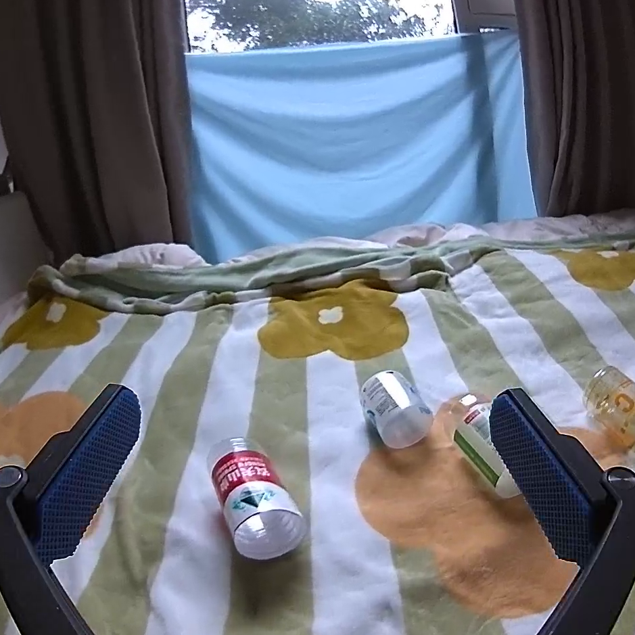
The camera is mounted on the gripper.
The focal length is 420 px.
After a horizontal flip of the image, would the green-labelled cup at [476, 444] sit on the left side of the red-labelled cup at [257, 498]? Yes.
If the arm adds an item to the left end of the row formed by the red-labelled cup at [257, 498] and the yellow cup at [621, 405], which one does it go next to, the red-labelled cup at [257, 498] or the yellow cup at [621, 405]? The red-labelled cup.
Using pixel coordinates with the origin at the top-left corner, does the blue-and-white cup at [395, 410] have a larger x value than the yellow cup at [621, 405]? No.
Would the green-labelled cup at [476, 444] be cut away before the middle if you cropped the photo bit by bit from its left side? No.
